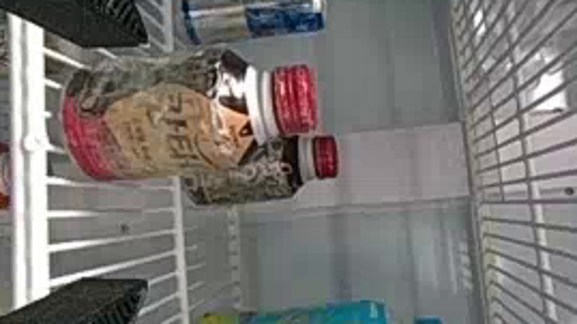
Does the bottle at (166, 116) measure wider than 0.1 metres across? Answer: No
wondering how long the bottle at (166, 116) is
A rough figure will do. Answer: Approx. 0.13 metres
